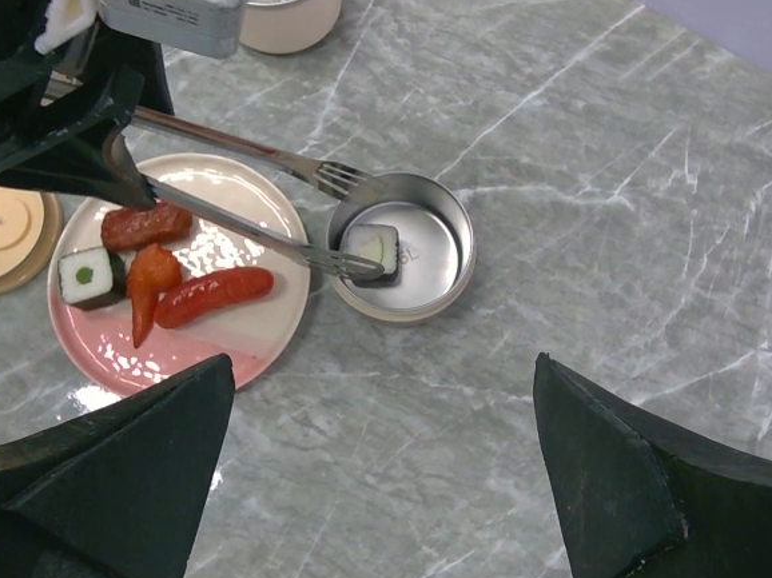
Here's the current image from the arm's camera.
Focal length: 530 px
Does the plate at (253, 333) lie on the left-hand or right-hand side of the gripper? left
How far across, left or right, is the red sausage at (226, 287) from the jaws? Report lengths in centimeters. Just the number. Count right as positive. -13
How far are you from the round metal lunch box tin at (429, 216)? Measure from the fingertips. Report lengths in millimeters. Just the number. 313
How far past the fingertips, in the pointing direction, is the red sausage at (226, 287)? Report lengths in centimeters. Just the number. 18
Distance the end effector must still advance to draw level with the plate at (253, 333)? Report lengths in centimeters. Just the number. 17
